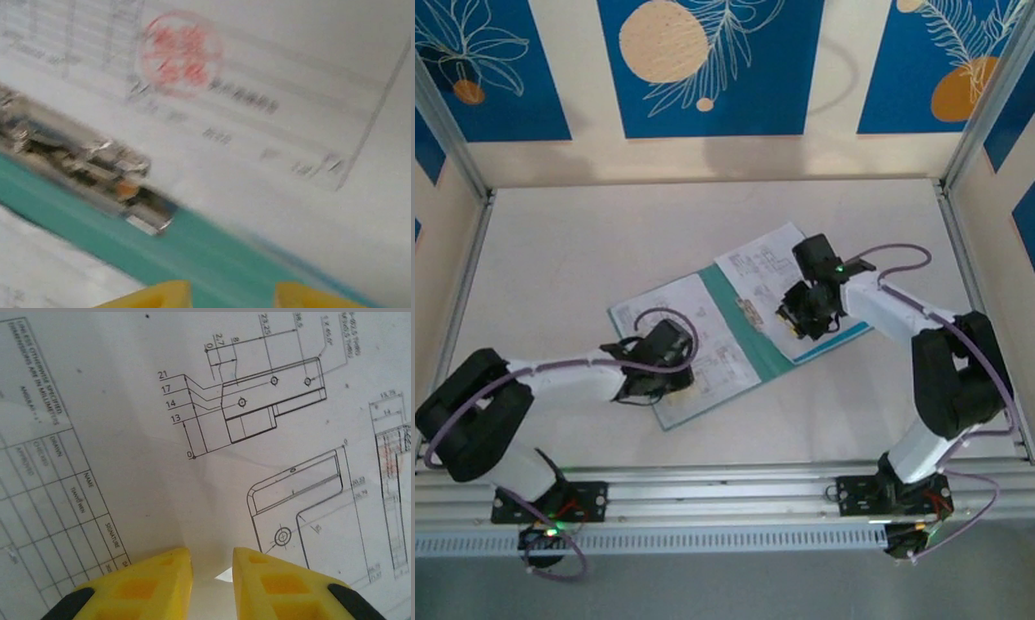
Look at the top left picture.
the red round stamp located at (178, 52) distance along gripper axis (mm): 57
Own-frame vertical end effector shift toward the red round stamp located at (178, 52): up
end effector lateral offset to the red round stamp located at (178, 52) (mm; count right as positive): -16
